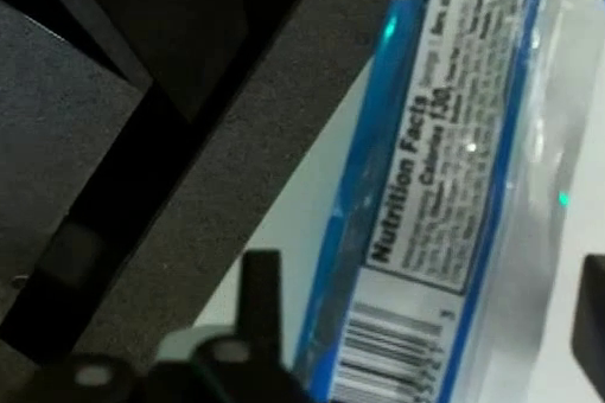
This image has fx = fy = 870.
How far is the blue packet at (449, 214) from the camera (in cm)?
16.2
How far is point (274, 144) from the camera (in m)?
0.92
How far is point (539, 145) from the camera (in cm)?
16.2
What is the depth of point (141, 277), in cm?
92.0
